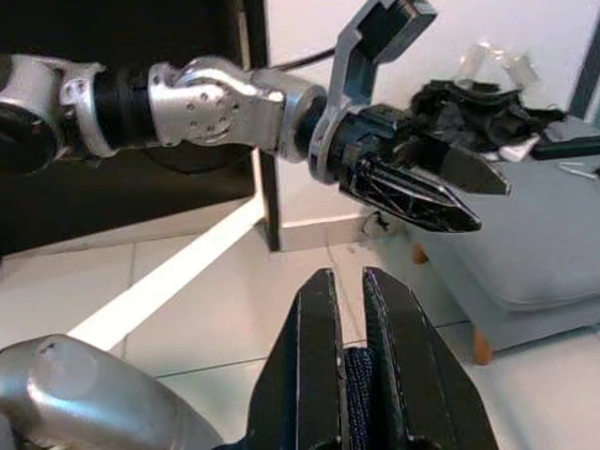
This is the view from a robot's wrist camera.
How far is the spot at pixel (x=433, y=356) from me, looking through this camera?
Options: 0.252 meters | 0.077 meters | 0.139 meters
0.077 meters
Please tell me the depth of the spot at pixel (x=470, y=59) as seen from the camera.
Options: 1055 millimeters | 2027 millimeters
1055 millimeters
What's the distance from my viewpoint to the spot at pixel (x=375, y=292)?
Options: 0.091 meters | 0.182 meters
0.091 meters
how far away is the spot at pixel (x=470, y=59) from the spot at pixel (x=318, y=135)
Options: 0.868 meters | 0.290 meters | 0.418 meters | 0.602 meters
0.868 meters
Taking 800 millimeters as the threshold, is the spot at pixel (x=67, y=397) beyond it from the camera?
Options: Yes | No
No
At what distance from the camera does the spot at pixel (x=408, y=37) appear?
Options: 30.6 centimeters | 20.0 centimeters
30.6 centimeters
